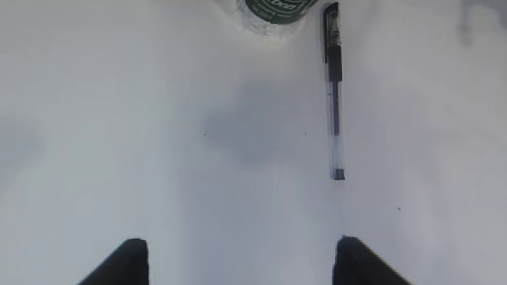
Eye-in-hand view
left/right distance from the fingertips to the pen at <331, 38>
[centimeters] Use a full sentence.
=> To be in line with the pen at <331, 38>, the fingertips should slide 7.9 centimeters right.
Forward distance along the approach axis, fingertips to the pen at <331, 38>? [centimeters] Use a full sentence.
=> Projected onto the approach axis, the distance from the fingertips to the pen at <331, 38> comes to 29.1 centimeters.
